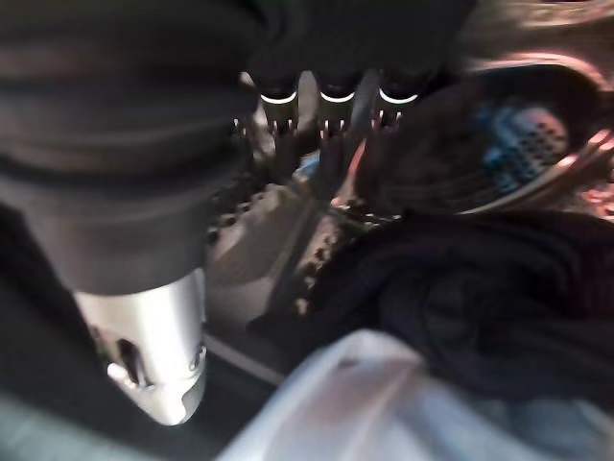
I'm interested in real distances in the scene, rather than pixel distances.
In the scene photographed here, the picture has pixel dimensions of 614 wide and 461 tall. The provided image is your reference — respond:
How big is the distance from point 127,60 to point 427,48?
0.062m

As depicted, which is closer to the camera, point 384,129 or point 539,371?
point 539,371

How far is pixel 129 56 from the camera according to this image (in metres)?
0.041

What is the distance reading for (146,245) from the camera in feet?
0.193

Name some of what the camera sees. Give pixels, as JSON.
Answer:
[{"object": "pale cloth", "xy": [356, 402]}]

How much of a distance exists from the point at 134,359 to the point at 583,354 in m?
0.144

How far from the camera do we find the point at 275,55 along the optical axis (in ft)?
0.207

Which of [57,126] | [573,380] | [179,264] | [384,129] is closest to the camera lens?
[57,126]

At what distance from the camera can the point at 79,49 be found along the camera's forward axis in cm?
3.8

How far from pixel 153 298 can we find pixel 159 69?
0.148 ft

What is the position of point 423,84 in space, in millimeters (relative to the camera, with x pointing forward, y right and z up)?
(107, 46, 56)

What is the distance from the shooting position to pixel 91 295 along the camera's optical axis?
0.065 meters

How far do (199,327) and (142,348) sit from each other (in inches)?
0.55

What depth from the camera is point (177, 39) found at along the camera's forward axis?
1.65 inches

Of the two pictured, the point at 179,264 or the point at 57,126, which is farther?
the point at 179,264

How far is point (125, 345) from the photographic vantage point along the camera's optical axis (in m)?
0.073

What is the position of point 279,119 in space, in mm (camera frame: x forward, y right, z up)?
(138, -6, 57)

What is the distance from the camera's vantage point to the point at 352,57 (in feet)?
0.219
